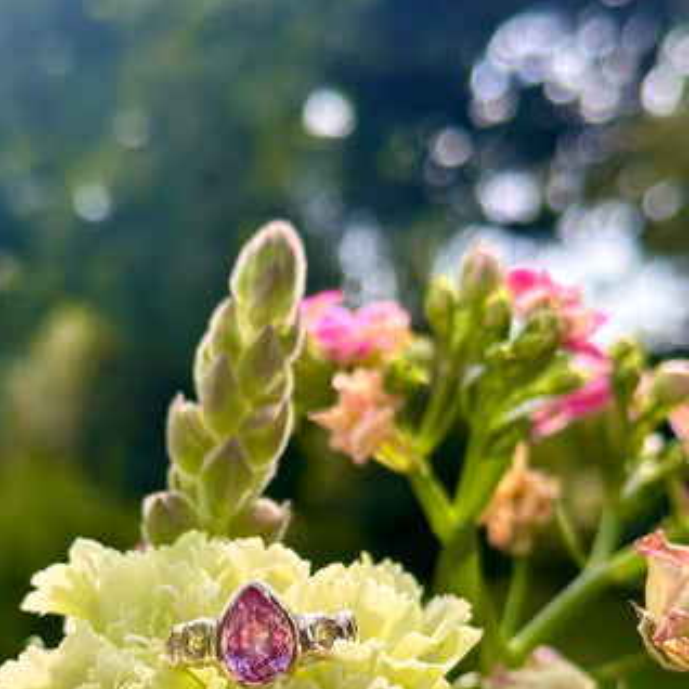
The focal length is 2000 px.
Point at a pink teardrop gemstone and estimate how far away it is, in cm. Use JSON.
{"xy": [256, 638], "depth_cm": 20.1}
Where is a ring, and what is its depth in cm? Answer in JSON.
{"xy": [258, 638], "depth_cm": 20.1}
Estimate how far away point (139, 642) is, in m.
0.213
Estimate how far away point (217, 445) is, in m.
0.251
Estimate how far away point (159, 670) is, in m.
0.205
